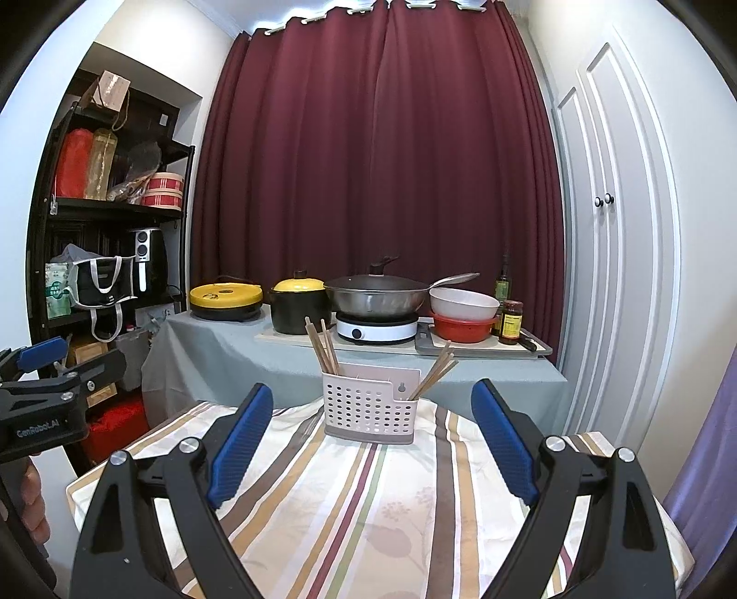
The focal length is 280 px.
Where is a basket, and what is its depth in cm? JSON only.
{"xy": [367, 406], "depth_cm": 50.7}
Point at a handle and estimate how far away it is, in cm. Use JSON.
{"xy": [377, 267], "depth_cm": 85.2}
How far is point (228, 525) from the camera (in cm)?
27.0
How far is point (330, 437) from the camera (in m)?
0.53
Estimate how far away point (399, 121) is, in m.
1.02
